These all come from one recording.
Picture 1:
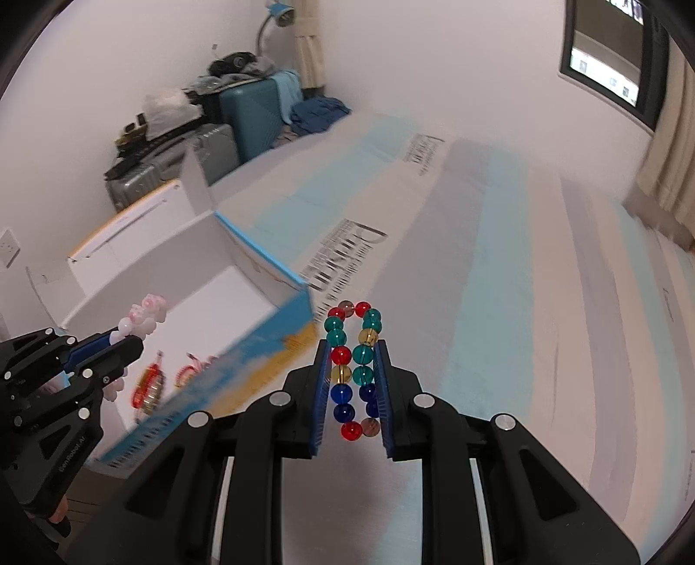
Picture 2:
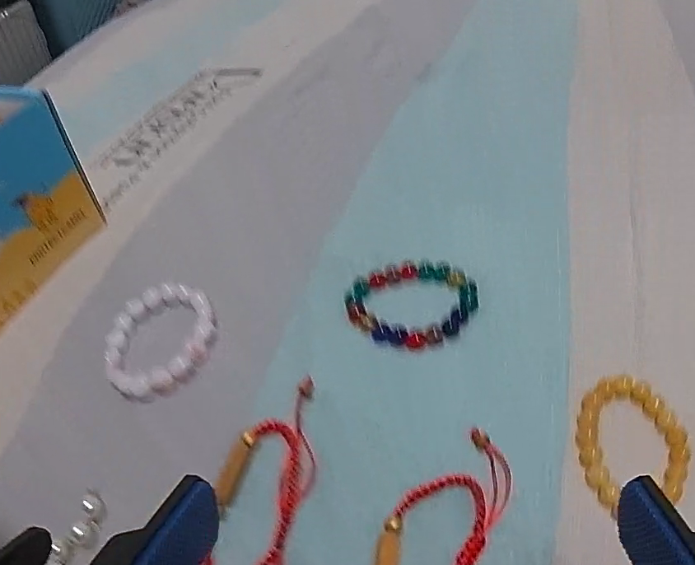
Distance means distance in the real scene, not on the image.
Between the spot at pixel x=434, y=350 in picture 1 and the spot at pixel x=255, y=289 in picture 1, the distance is 293 millimeters.
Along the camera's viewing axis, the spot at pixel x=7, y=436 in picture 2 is 239 millimeters out.
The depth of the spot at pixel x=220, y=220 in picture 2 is 340 millimeters.
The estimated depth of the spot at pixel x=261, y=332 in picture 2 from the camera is 268 millimeters.
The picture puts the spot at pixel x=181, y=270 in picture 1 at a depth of 370 millimeters.
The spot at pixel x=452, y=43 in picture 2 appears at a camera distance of 538 millimeters.
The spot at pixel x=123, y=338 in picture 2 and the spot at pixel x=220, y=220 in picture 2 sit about 109 millimeters from each other.
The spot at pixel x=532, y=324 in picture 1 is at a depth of 390 millimeters.
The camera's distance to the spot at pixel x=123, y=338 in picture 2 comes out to 270 millimeters.
